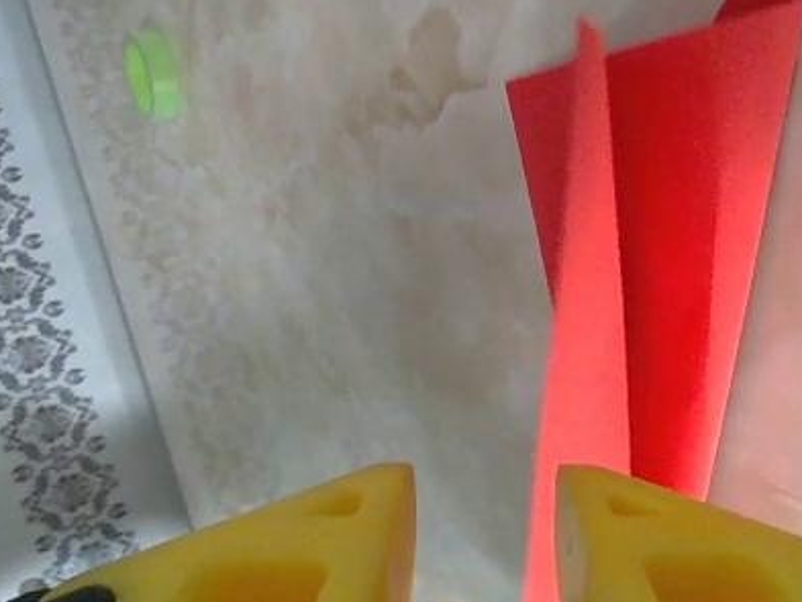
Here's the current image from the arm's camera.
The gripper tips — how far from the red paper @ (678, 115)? 0.088m
